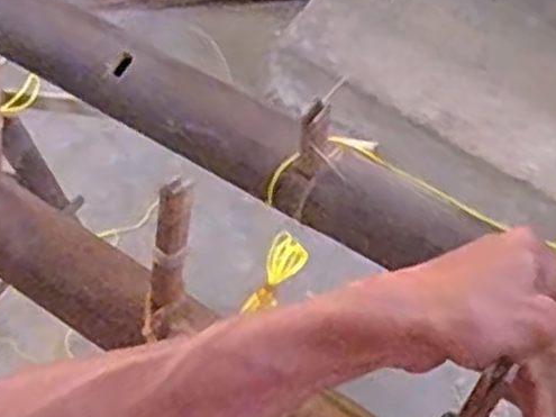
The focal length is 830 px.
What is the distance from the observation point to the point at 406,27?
1.316 m

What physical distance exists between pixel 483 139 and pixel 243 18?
58.4 cm

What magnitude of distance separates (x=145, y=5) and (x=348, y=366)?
4.483 feet

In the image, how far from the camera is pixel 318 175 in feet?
1.517

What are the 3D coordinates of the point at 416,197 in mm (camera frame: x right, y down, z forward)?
(77, -6, 462)

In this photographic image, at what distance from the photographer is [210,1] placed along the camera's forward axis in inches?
63.10

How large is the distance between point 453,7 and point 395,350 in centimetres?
105.7

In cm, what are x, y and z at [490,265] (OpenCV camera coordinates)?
(8.9, 2.4, 34.8)

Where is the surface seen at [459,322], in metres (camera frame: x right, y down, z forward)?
(0.071, 0.044, 0.326)

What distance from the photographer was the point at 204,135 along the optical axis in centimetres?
50.1

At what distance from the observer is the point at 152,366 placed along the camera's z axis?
0.323 m

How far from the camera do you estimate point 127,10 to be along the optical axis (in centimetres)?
158.9

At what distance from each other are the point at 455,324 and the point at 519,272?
0.129ft

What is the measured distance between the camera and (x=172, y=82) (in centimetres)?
50.2

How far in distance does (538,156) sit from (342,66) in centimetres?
34.9

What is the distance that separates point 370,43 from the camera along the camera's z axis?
1341 millimetres

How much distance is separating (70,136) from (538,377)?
47.69 inches

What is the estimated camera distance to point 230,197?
152.3 centimetres
